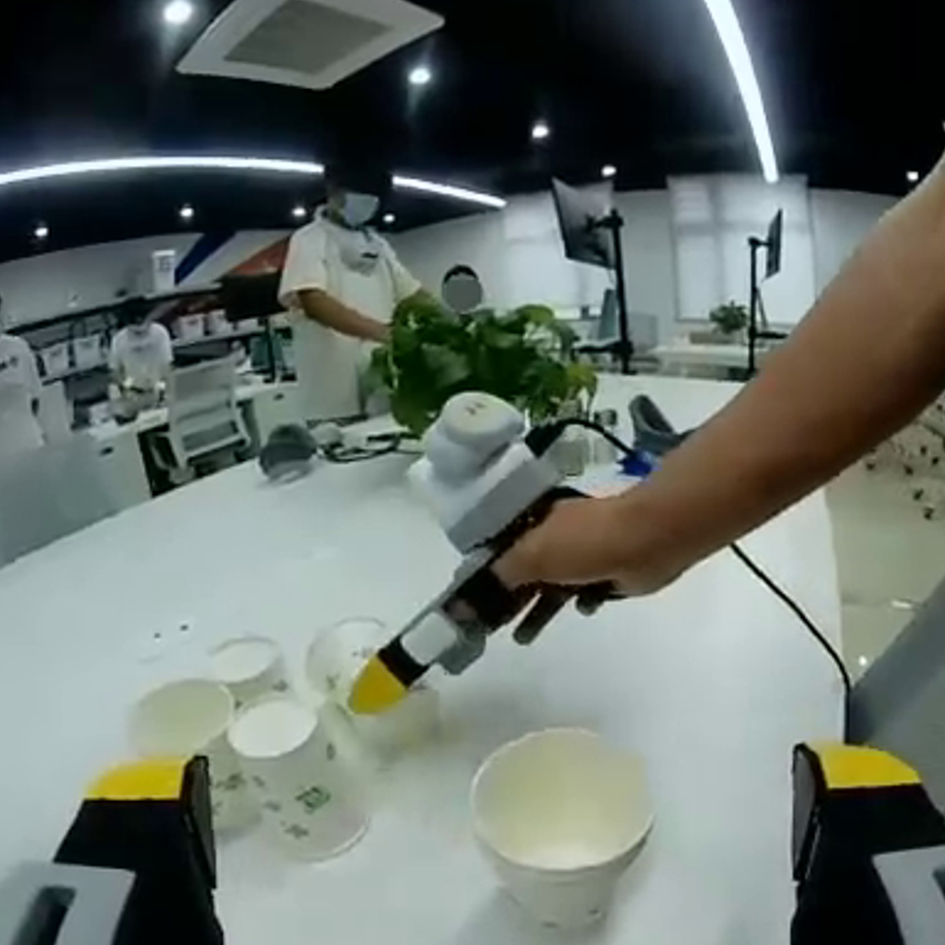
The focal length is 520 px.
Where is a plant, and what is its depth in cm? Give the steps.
Pixel: (516, 354)
Edges: (371, 369), (571, 349)
Apparent span = sqrt((571 - 371)^2 + (369 - 349)^2) = 201 px
True span ≈ 33.1 cm
Depth = focal length * true span / apparent span = 520 * 33.1 / 201 = 85.6 cm
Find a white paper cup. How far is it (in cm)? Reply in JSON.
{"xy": [565, 816], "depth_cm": 19.6}
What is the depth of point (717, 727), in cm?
32.0
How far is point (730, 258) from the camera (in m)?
4.782
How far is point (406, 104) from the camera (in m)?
3.192
